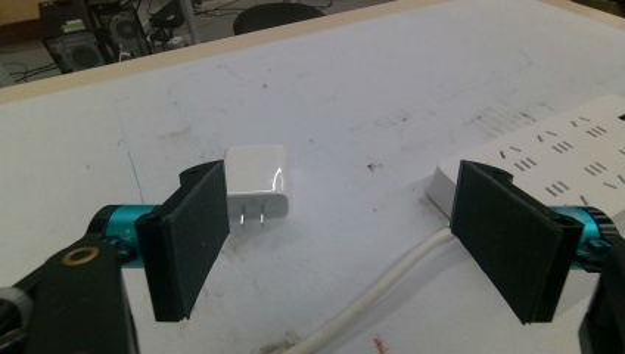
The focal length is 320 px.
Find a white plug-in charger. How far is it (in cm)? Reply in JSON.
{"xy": [254, 164], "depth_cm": 22.3}
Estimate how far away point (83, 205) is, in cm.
23.1
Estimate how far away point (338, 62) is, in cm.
38.0
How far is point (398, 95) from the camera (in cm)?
33.6
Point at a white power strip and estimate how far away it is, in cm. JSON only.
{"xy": [563, 155], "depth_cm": 23.4}
